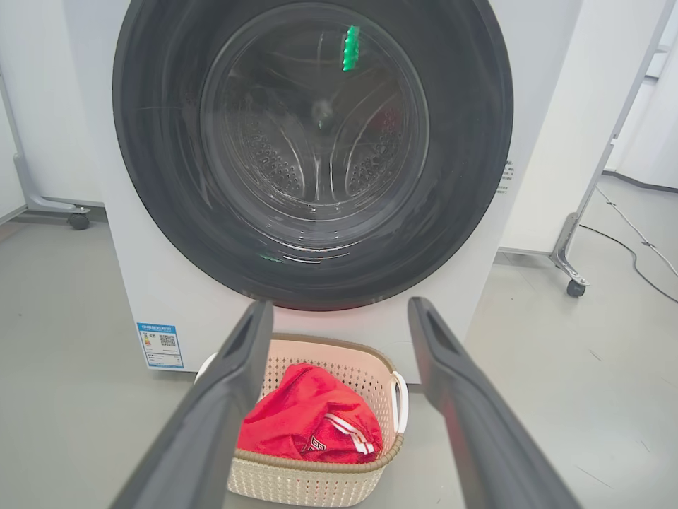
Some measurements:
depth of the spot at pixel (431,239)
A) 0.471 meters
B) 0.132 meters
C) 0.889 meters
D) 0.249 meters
A) 0.471 meters
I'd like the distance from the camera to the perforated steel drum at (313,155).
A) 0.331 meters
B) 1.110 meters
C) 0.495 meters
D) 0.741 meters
C) 0.495 meters
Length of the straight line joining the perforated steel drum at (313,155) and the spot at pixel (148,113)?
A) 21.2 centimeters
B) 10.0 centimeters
A) 21.2 centimeters
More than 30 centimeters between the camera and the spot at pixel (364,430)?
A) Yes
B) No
A) Yes
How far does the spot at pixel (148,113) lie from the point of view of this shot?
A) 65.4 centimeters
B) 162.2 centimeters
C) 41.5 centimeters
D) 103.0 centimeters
C) 41.5 centimeters
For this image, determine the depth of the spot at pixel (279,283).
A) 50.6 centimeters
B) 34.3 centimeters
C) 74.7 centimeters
A) 50.6 centimeters
